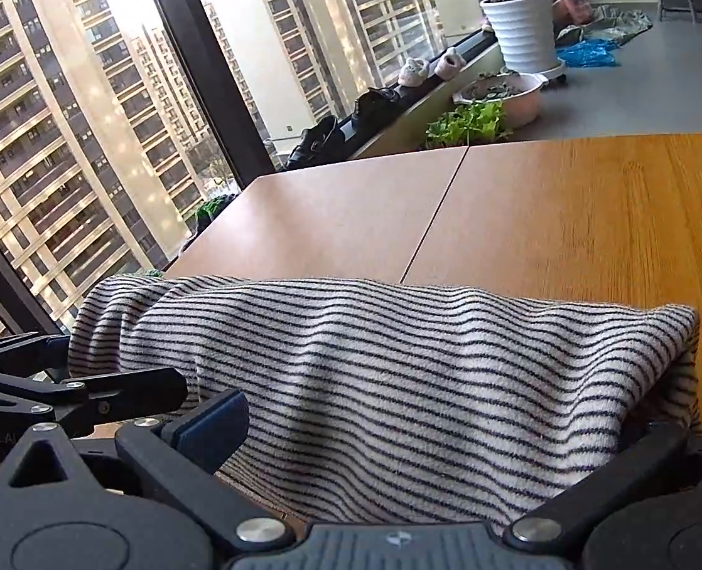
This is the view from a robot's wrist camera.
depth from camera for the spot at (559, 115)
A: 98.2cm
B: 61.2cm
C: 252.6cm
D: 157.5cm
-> D: 157.5cm
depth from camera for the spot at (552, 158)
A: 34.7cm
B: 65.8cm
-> A: 34.7cm
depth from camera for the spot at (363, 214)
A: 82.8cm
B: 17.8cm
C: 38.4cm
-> C: 38.4cm
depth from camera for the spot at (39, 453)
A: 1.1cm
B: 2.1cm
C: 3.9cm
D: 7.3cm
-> D: 7.3cm
